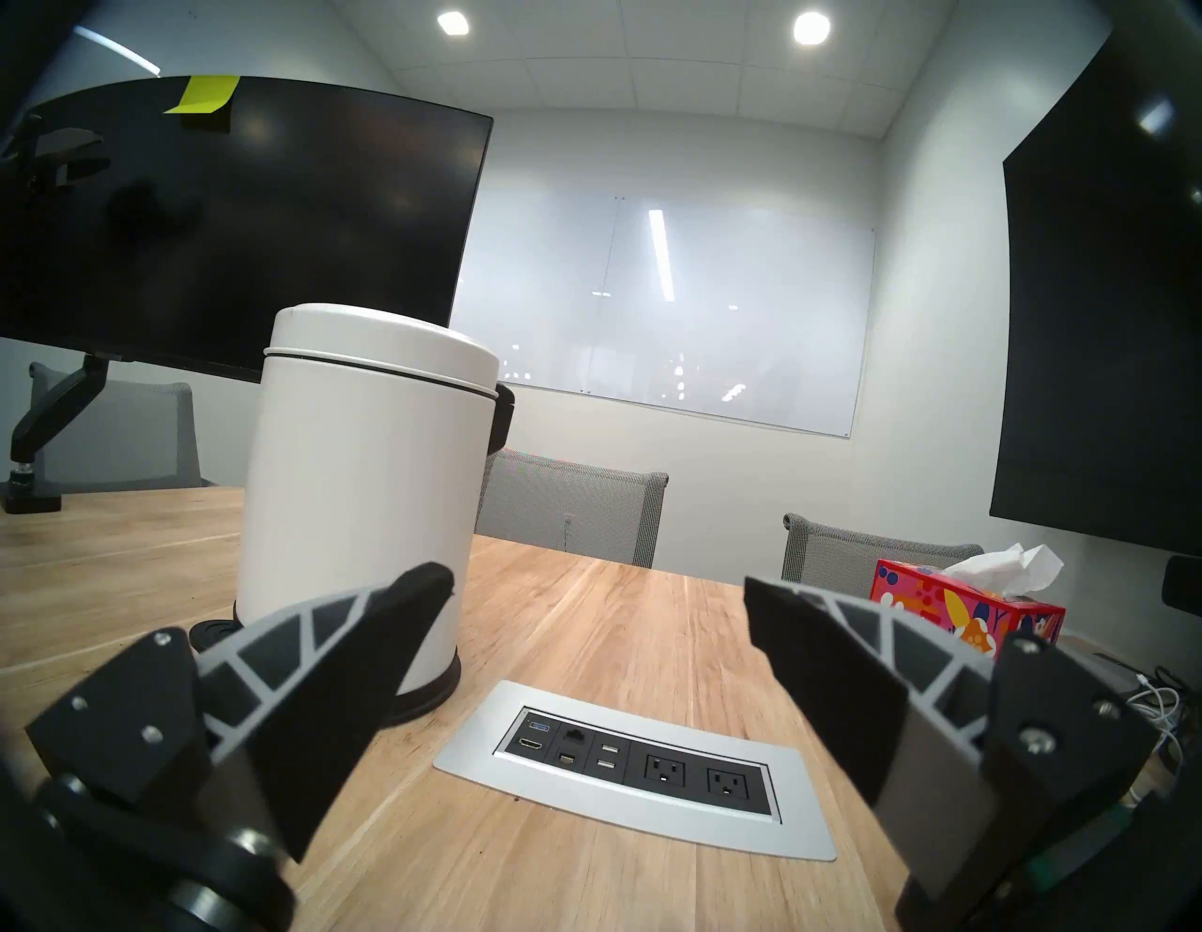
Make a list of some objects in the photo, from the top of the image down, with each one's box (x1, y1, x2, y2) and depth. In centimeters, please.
- whiteboard: [451, 187, 874, 436], 247.5 cm
- white trash can: [235, 303, 512, 724], 26.5 cm
- gray mesh chair: [476, 449, 669, 567], 99.5 cm
- gray mesh chair: [782, 513, 984, 598], 86.5 cm
- red tissue box: [870, 559, 1065, 656], 44.8 cm

